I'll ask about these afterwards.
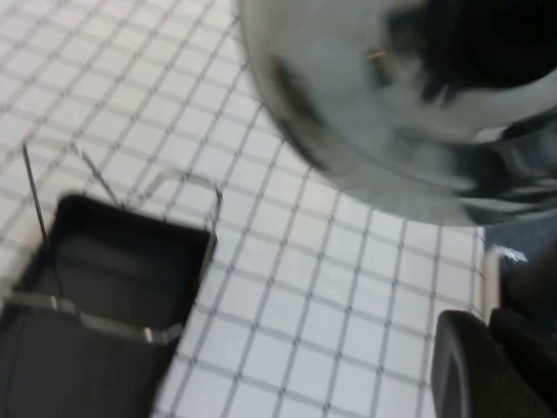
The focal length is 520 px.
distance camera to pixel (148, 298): 19 inches
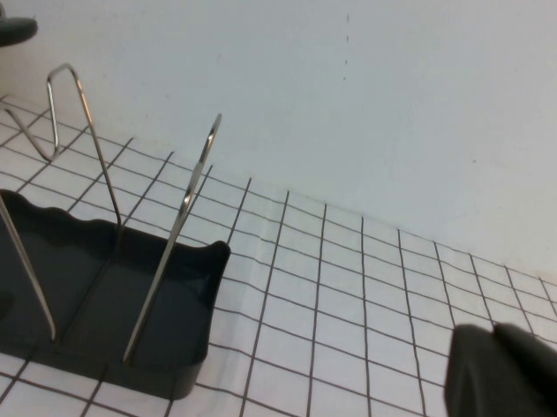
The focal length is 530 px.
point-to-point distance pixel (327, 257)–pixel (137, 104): 11 inches
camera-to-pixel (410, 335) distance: 20 inches
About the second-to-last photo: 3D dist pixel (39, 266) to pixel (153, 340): 5 inches
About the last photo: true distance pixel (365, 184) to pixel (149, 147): 10 inches
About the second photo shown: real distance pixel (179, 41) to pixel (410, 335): 15 inches
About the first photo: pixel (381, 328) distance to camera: 20 inches
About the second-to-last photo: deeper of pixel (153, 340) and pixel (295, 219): pixel (295, 219)
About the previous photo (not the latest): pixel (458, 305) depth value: 21 inches
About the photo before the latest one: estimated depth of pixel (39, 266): 19 inches
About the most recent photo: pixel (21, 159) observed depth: 21 inches
